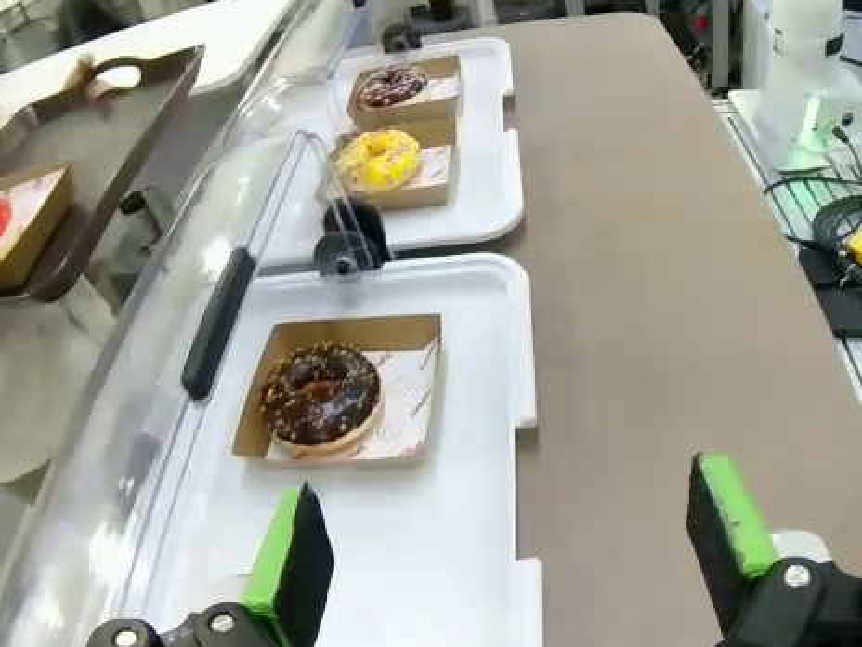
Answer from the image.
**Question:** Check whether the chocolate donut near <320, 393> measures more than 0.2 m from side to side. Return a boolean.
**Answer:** false

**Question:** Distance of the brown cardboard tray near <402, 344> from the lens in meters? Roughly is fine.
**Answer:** 0.53 m

